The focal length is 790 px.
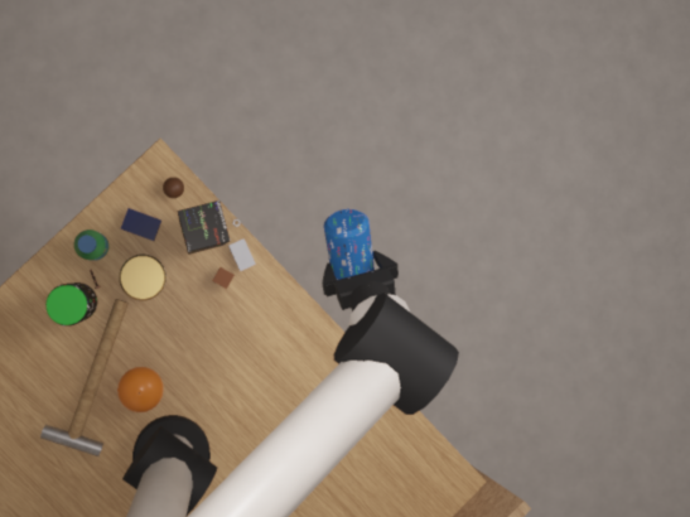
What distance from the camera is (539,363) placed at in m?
2.425

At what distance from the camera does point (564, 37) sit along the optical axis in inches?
96.76

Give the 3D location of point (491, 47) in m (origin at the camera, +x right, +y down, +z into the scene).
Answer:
(0.432, -0.627, 2.412)

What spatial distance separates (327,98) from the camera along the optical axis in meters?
2.312

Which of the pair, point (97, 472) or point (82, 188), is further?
point (82, 188)

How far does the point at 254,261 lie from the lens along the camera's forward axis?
4.808ft

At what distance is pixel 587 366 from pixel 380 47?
113.5 centimetres

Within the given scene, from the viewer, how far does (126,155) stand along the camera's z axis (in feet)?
7.204

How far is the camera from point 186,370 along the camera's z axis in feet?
4.773

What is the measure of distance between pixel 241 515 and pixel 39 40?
173.4cm

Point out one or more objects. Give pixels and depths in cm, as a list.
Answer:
- block [140,225]: 141.9 cm
- bottle [91,245]: 131.9 cm
- can [143,278]: 140.8 cm

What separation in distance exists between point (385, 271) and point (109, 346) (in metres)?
0.578

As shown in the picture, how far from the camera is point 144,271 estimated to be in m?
1.409

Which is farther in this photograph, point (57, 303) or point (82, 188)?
point (82, 188)

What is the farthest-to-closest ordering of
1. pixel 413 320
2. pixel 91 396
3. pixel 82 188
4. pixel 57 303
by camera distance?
pixel 82 188 → pixel 91 396 → pixel 57 303 → pixel 413 320

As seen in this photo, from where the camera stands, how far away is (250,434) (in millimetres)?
1477

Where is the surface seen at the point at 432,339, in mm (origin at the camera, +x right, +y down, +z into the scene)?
(107, 101, 992)

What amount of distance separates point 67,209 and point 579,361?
5.147ft
